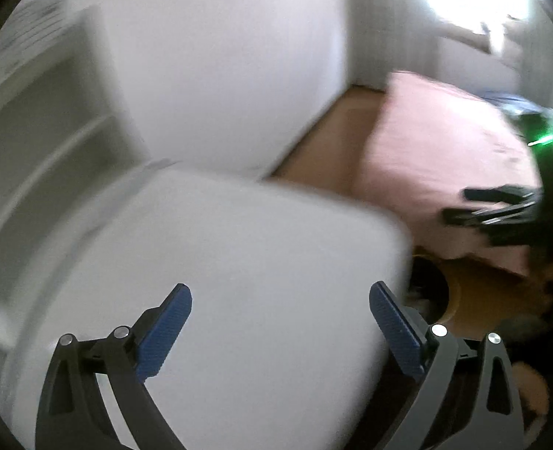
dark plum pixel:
dark plum not visible
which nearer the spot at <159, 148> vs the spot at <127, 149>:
the spot at <127, 149>
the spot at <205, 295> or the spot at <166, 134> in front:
the spot at <205, 295>
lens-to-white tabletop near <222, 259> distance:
221 millimeters
